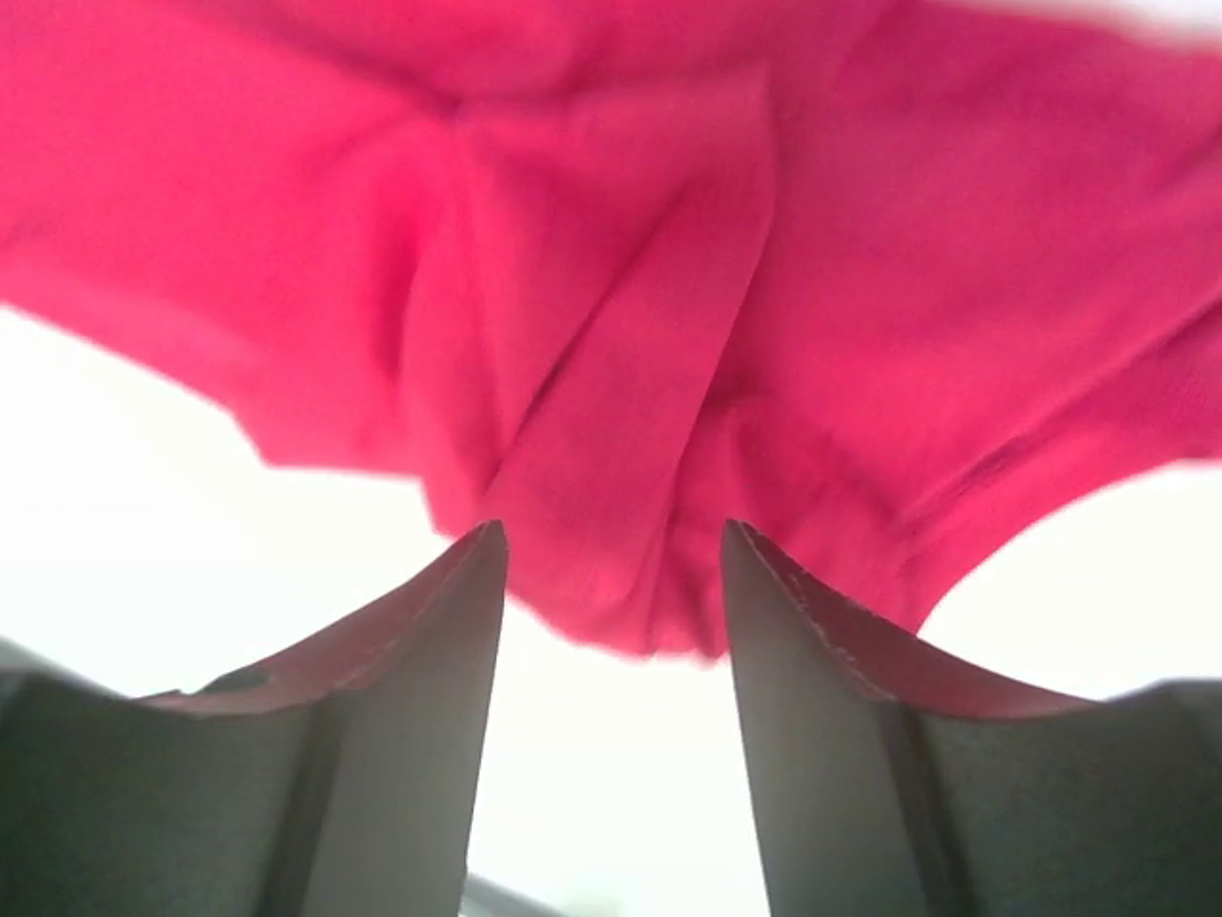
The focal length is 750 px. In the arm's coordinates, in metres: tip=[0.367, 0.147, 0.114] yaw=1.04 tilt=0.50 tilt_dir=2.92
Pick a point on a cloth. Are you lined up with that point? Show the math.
Cloth: pixel (846, 276)
Spot straight below the gripper: (655, 417)
Offset right in the image: about 0.051 m
Offset up in the image: about 0.043 m
Image right, in the arm's axes = (cos(yaw), sin(yaw)) = (cos(1.04), sin(1.04)) = (0.506, 0.862)
Image up, in the arm's axes = (-sin(yaw), cos(yaw)) = (-0.862, 0.506)
Move = offset right * image right + offset up * image up = 0.051 * (0.506, 0.862) + 0.043 * (-0.862, 0.506) = (-0.011, 0.066) m
Target = tip + move = (0.367, 0.147) + (-0.011, 0.066) = (0.356, 0.213) m
Distance to move = sqrt((-0.011)^2 + 0.066^2) = 0.067 m
Lined up (within 0.02 m)? 0.067 >= 0.02, so no
